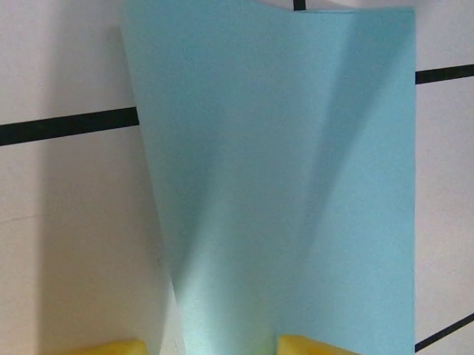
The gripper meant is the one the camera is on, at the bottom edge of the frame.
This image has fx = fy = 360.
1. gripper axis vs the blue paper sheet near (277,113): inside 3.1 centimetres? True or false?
False.
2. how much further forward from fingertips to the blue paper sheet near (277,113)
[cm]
Roughly 2.7 centimetres.
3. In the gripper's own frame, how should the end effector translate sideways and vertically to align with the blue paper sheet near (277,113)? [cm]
Right 1.8 centimetres, up 5.6 centimetres.
